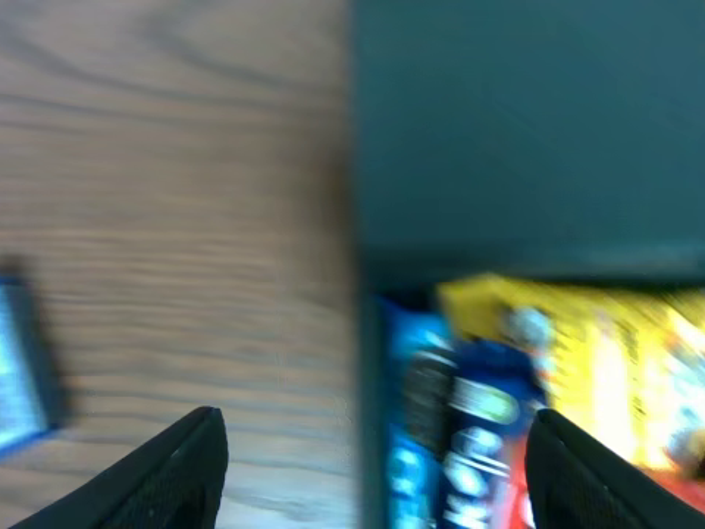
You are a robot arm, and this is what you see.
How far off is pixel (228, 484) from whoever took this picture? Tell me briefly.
That's 22.2 cm.
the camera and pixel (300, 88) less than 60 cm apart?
yes
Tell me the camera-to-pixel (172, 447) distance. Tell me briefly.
The depth is 7.6 cm.
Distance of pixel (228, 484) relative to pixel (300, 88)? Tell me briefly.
Approximately 19.9 cm.
